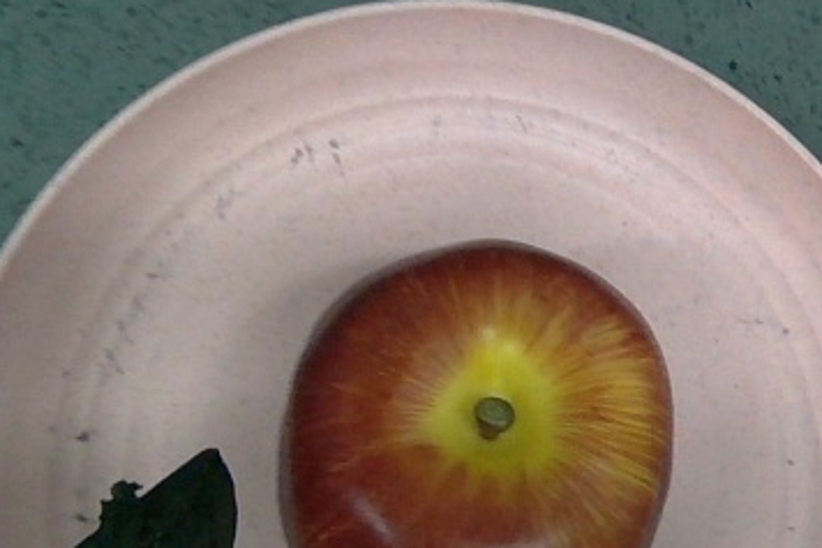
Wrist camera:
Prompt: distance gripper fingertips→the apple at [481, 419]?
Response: 5.2 centimetres

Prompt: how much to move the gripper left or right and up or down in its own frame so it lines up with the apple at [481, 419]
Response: left: 1.7 centimetres / down: 2.3 centimetres

